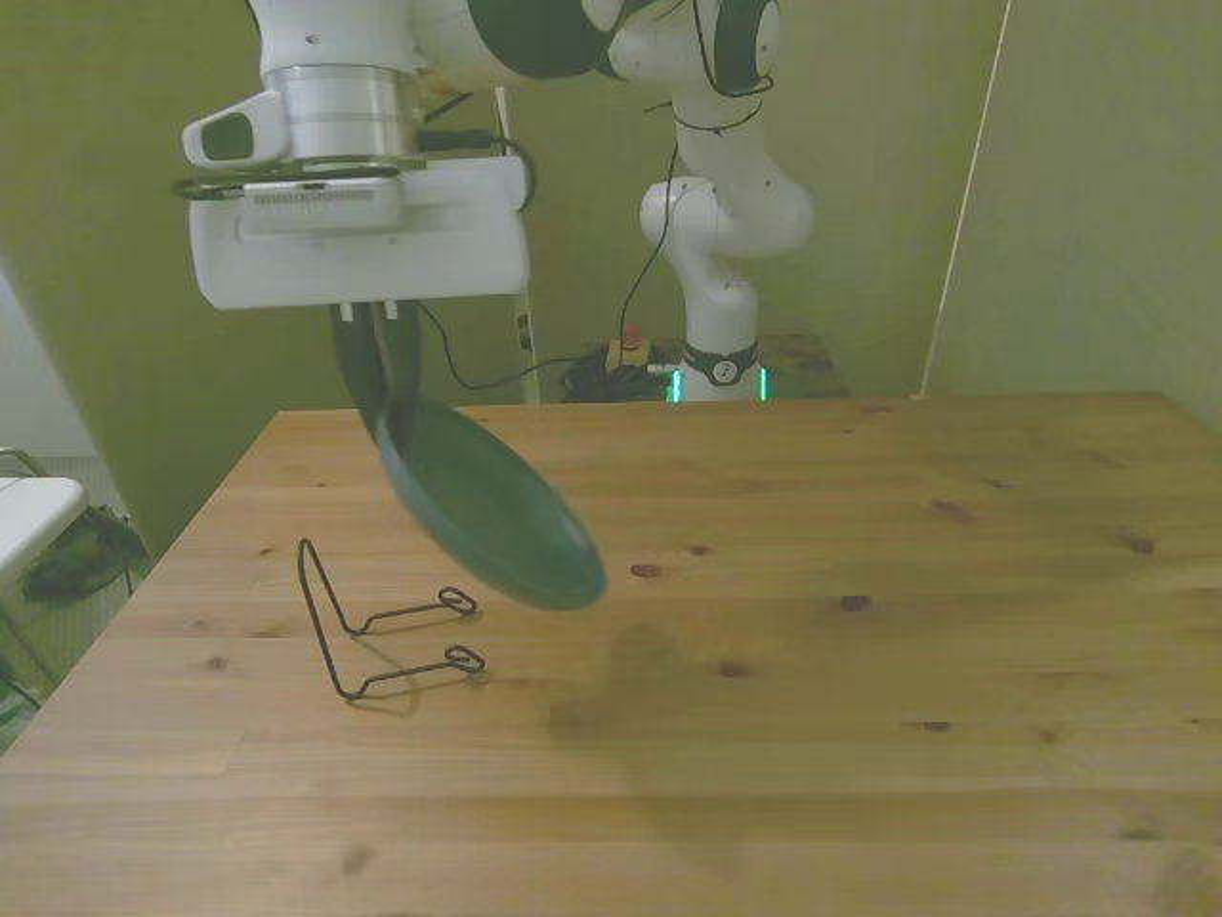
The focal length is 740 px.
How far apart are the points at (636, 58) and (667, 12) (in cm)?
7.2
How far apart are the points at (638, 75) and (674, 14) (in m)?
0.09
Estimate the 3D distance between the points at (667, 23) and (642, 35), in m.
0.03
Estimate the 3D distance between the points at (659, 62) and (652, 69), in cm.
1.5
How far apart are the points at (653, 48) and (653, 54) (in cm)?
0.6
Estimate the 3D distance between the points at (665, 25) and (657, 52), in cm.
2.8
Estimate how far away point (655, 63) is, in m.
0.78
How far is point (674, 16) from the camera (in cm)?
73.2
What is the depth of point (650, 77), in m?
0.80
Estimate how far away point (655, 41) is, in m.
0.76
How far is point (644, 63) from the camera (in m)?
0.78
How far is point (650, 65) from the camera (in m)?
0.78
